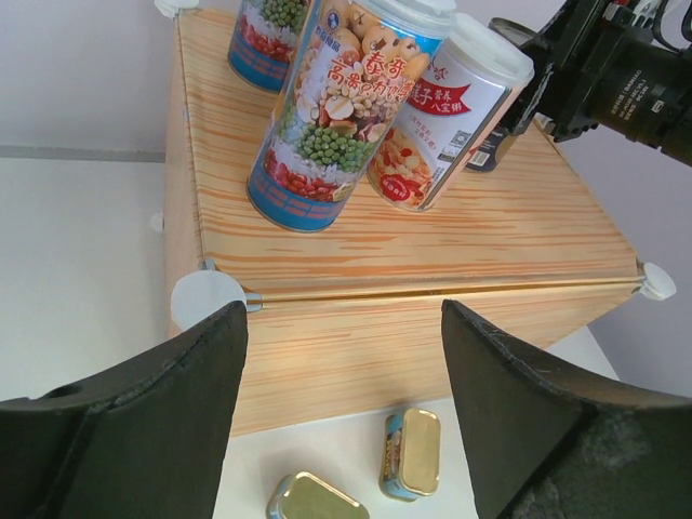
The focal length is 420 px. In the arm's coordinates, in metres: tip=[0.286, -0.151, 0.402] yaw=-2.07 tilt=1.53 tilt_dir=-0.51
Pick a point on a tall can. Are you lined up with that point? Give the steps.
Tall can: pixel (366, 51)
Spot straight below the gripper: (214, 487)
Offset right in the picture ≈ -0.006 m (measured in the arm's xy plane; from this camera angle, the point appears right of the landing spot)
Offset up in the picture ≈ 0.105 m
Picture right, in the arm's axes = (cos(yaw), sin(yaw)) = (cos(-2.07), sin(-2.07)) = (-0.479, -0.878)
Picture up, in the arm's axes = (-sin(yaw), cos(yaw)) = (0.878, -0.479)
Move = offset right × picture right + offset up × picture up = -0.006 × (-0.479, -0.878) + 0.105 × (0.878, -0.479) = (0.095, -0.045) m
Goal = tip + move = (0.286, -0.151) + (0.095, -0.045) = (0.381, -0.196) m
Length of the move = √(0.095² + (-0.045)²) = 0.105 m
Lined up (within 0.02 m)? 0.105 ≥ 0.02, so no
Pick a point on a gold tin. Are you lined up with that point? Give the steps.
Gold tin: pixel (304, 496)
Spot straight below the gripper: (214, 487)
Offset right in the picture ≈ 0.085 m
Offset up in the picture ≈ -0.011 m
Picture right, in the arm's axes = (cos(yaw), sin(yaw)) = (cos(-2.07), sin(-2.07)) = (-0.479, -0.878)
Picture up, in the arm's axes = (-sin(yaw), cos(yaw)) = (0.878, -0.479)
Move = offset right × picture right + offset up × picture up = 0.085 × (-0.479, -0.878) + (-0.011) × (0.878, -0.479) = (-0.050, -0.069) m
Goal = tip + move = (0.286, -0.151) + (-0.050, -0.069) = (0.236, -0.220) m
Length of the move = √((-0.050)² + (-0.069)²) = 0.085 m
Lined up (within 0.02 m)? 0.085 ≥ 0.02, so no
